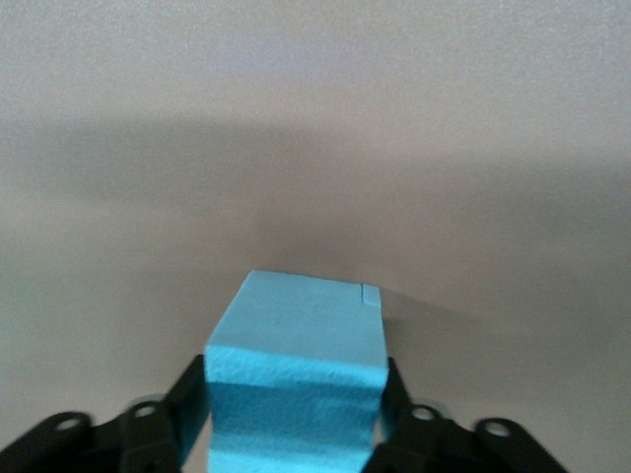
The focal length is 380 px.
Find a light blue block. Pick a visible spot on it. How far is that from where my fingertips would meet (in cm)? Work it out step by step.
Where the fingertips would meet: at (294, 385), depth ≈ 16.4 cm
Light blue block: at (297, 357), depth ≈ 11.7 cm
Ahead = object depth − fingertip depth = 11.7 − 16.4 = -4.7 cm
Right of the fingertips ≈ 0.4 cm
Down from the fingertips ≈ -2.7 cm
Total distance = √(ahead² + right² + down²) = √((-4.7)² + 0.4² + (-2.7)²) = 5.4 cm
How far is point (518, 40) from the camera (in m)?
0.13
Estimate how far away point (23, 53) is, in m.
0.15
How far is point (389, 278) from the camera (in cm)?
16.8
